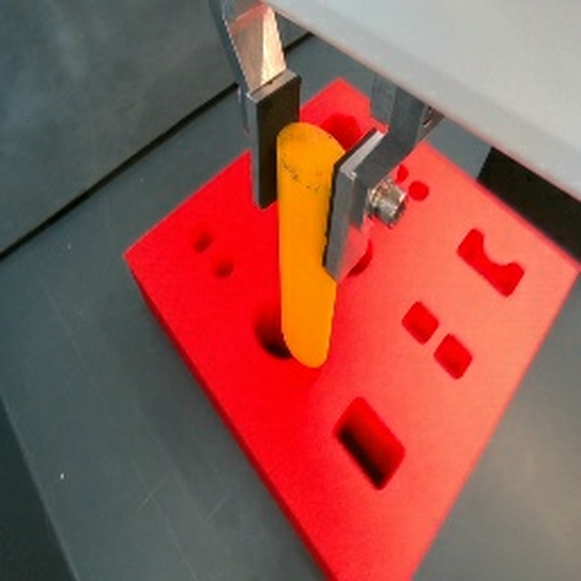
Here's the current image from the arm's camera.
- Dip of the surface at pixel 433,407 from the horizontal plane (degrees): 0
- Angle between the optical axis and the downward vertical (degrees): 33
